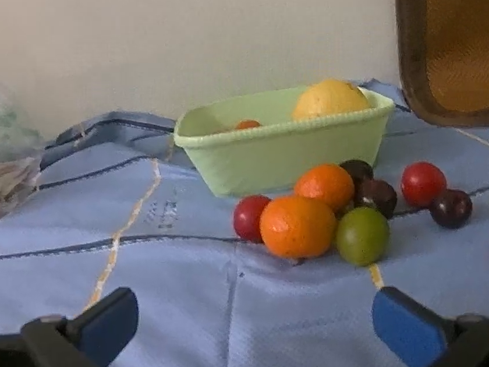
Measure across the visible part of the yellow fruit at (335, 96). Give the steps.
Real size ≈ 5.4 cm
Edge pixels: (296, 103), (361, 92)
Size in the image = sqrt((361 - 296)^2 + (103 - 92)^2) = 66 px
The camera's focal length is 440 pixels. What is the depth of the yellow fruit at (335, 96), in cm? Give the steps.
Distance from the camera = focal length * real size / size in the image = 440 * 5.4 / 66 = 36.0 cm
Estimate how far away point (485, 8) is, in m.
0.468
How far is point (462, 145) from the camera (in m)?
0.358
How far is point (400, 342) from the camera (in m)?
0.113
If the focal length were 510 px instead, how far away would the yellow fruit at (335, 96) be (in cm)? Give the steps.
Distance from the camera = focal length * real size / size in the image = 510 * 5.4 / 66 = 41.7 cm
